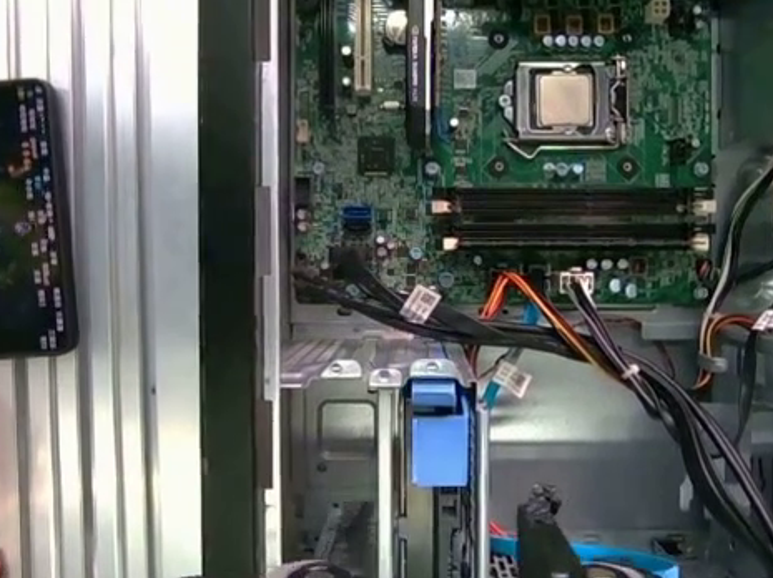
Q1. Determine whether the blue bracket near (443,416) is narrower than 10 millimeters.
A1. no

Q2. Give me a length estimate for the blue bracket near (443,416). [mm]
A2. 40 millimeters.

